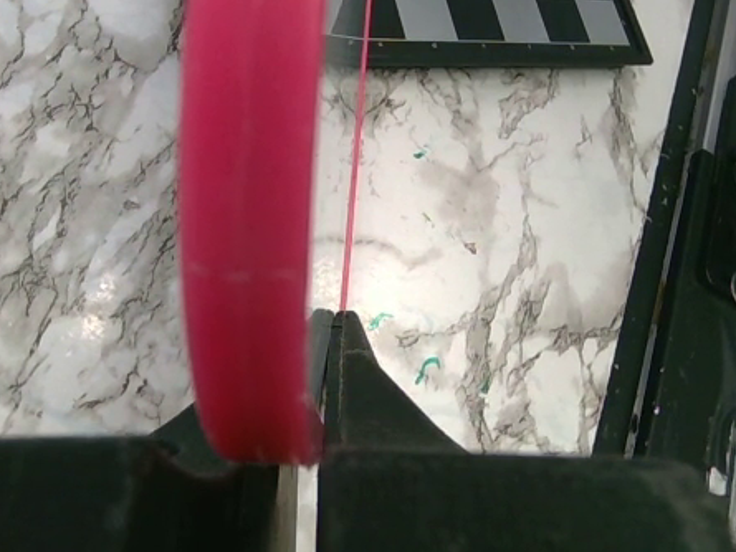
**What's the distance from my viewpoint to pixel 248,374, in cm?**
6.3 cm.

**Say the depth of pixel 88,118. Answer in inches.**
11.8 in.

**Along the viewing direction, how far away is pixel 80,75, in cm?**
30.3 cm.

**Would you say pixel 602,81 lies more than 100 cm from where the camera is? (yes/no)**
No.

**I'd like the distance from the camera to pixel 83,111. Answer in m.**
0.299 m.

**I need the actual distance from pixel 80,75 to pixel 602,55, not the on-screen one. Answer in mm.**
326 mm.

